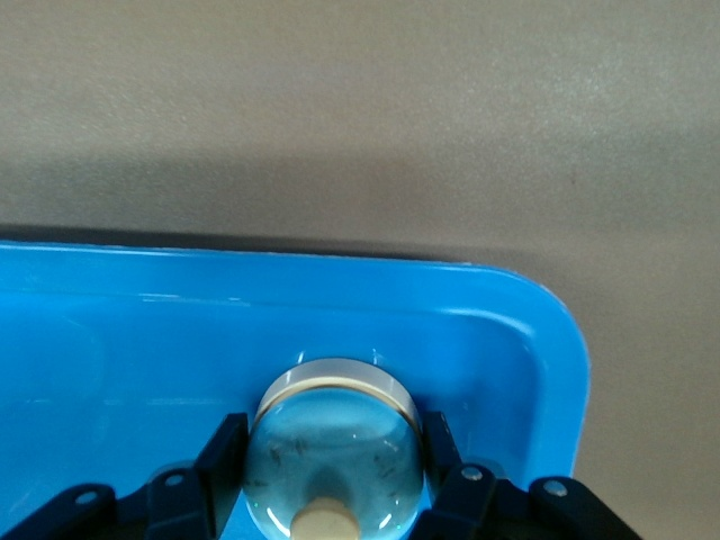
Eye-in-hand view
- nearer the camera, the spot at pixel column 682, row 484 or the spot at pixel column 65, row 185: the spot at pixel column 65, row 185
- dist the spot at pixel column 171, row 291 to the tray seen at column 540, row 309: 101 mm
